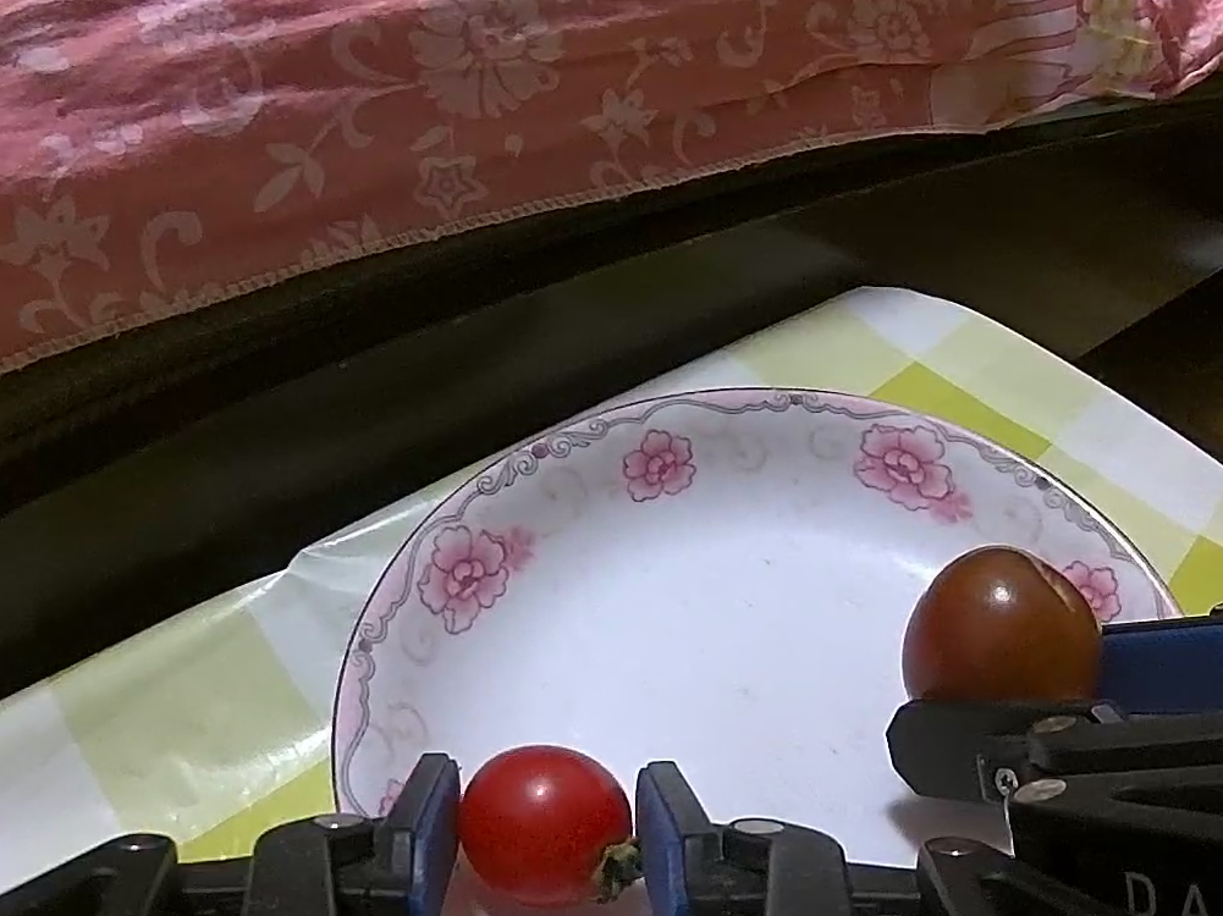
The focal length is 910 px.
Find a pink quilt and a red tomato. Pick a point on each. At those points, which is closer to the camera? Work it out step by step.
Pink quilt: at (342, 54), depth ≈ 19.3 cm
Red tomato: at (545, 826), depth ≈ 13.7 cm
Comparison: 13.7 < 19.3
Closer to the camera: red tomato
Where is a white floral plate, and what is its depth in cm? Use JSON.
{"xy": [688, 577], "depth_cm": 22.0}
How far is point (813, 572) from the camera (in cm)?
21.8
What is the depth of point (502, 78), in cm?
21.7
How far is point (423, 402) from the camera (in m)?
0.24
